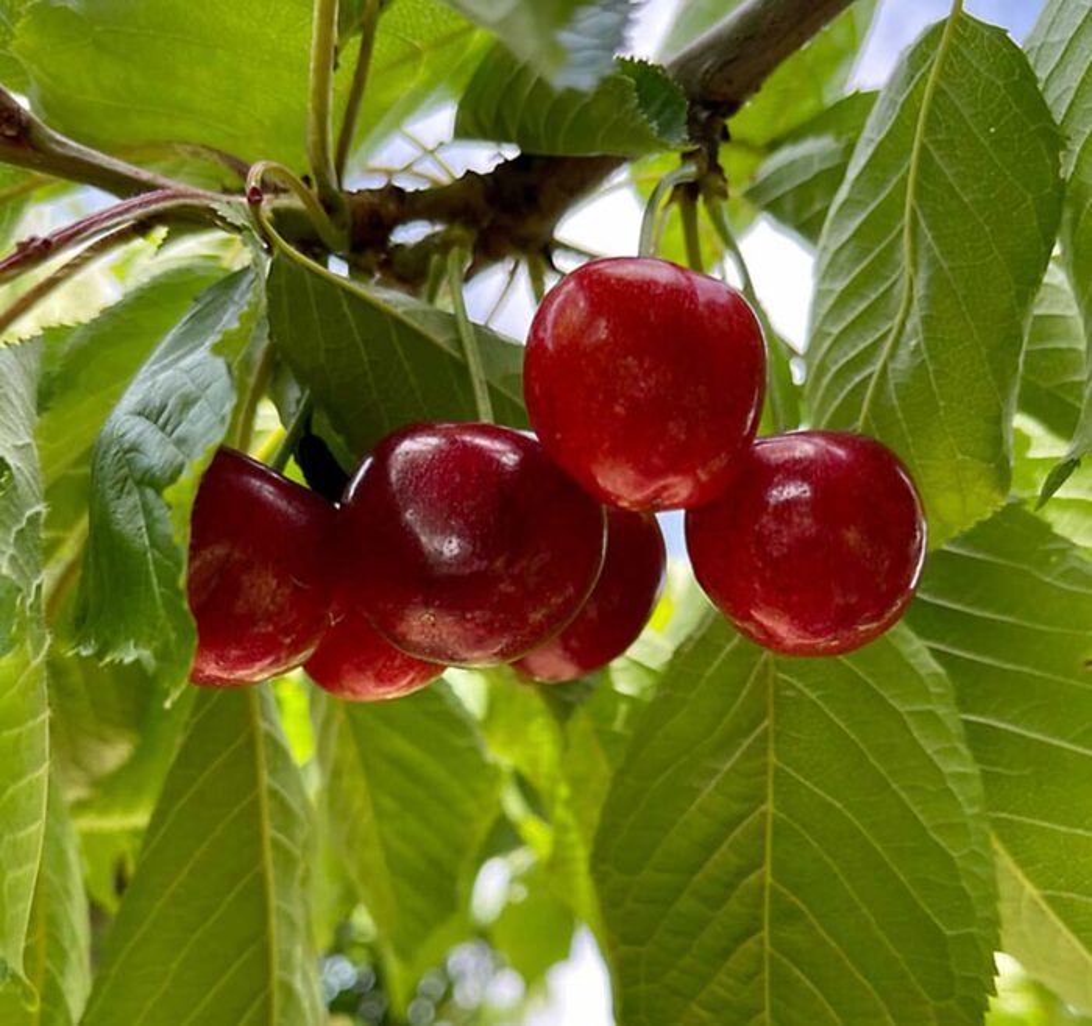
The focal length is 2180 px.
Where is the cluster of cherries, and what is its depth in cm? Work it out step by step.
Pixel: (562, 513)
Edge pixels: (194, 588), (886, 451)
Apparent size = sqrt((886 - 194)^2 + (588 - 451)^2) = 705 px
Physical size: about 6.4 cm
Depth = focal length * physical size / apparent size = 2180 * 6.4 / 705 = 19.8 cm
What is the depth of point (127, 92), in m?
0.249
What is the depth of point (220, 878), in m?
0.271
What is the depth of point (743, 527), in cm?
20.3
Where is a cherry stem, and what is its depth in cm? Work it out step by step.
Pixel: (771, 337)
Edge pixels: (709, 194), (796, 424)
Apparent size = sqrt((796 - 709)^2 + (424 - 194)^2) = 246 px
Physical size: about 2.8 cm
Depth = focal length * physical size / apparent size = 2180 * 2.8 / 246 = 24.8 cm
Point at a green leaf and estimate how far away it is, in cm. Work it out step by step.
Pixel: (936, 267)
Edge pixels: (932, 538), (964, 19)
Apparent size = sqrt((964 - 932)^2 + (538 - 19)^2) = 520 px
Physical size: about 5.4 cm
Depth = focal length * physical size / apparent size = 2180 * 5.4 / 520 = 22.6 cm
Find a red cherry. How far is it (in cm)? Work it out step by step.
Pixel: (468, 543)
Edge pixels: (343, 505), (593, 580)
Apparent size = sqrt((593 - 343)^2 + (580 - 505)^2) = 261 px
Physical size: about 2.4 cm
Depth = focal length * physical size / apparent size = 2180 * 2.4 / 261 = 20.0 cm
